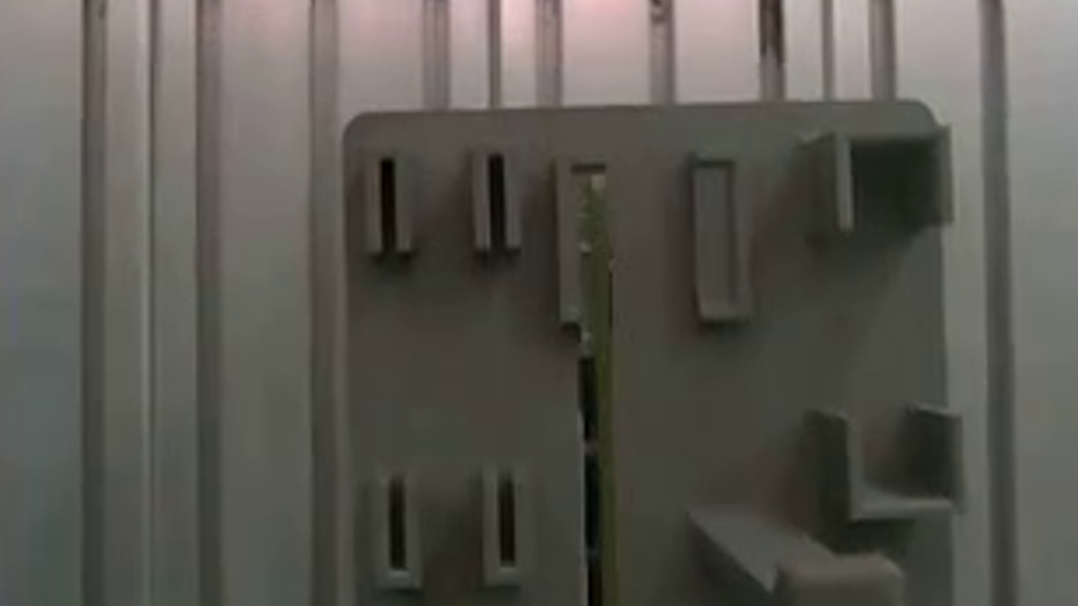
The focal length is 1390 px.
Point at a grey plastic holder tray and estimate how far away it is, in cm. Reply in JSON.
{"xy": [789, 492], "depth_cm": 47.6}
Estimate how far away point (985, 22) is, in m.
0.497
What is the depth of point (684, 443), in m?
0.476
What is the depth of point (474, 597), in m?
0.472
